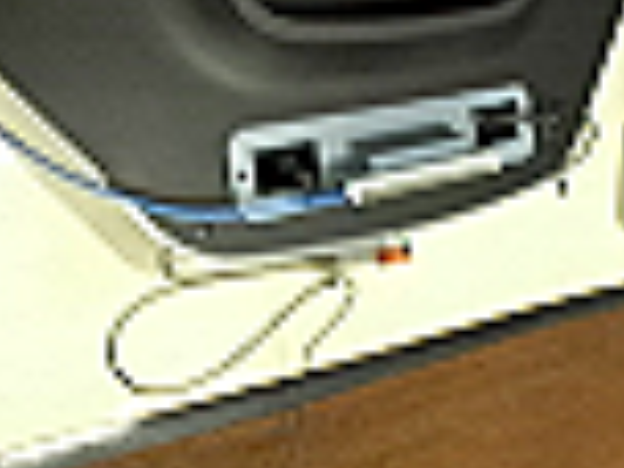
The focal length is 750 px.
How far off is the spot at pixel x=529, y=143 from whoever took this picture (millimeters)? Number only. Answer: 525
What's the length of the vector from the spot at pixel x=36, y=143 to the spot at pixel x=529, y=143 (millimeters)? Number only. Answer: 316
Seen from the camera, which is farther off, the spot at pixel x=504, y=283 or the spot at pixel x=217, y=78? Answer: spot at pixel x=504, y=283
How much distance separates the camera from the spot at pixel x=439, y=266 (millimeters)? Number only. Answer: 964
Roughly how far is the spot at pixel x=217, y=78 from the spot at pixel x=504, y=283 in the actual scene (millimeters)? Number only. Answer: 694
Please tell me the depth of the spot at pixel x=36, y=143 as seen from the camera. (in millimeters) Number only. Answer: 450
What distance is the spot at pixel x=78, y=307 from the camera at (millimeters)? Number only. Answer: 799
